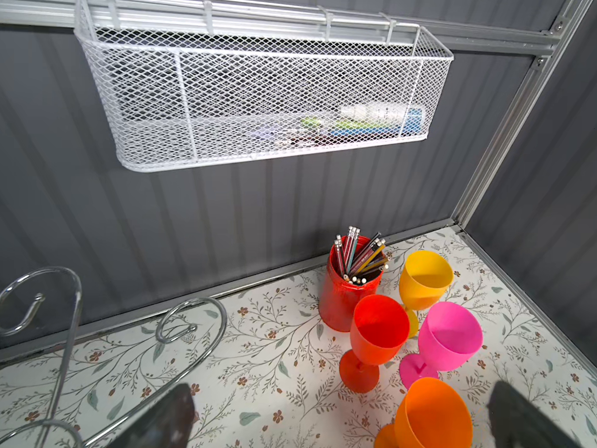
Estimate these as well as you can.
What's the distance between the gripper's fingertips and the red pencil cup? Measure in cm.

42.2

